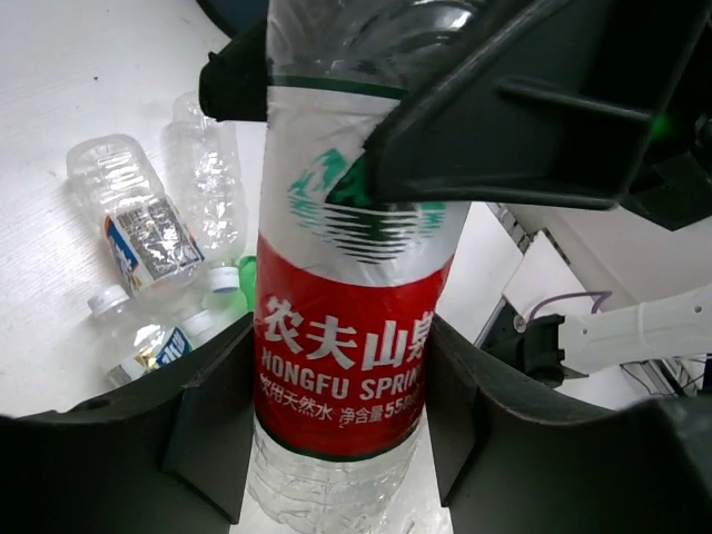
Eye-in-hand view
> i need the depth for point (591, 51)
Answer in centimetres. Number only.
10.4
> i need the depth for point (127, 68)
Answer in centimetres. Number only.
47.3
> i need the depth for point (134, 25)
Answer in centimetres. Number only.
49.0
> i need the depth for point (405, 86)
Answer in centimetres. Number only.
8.1
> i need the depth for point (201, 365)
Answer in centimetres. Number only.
9.7
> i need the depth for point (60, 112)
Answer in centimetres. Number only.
42.5
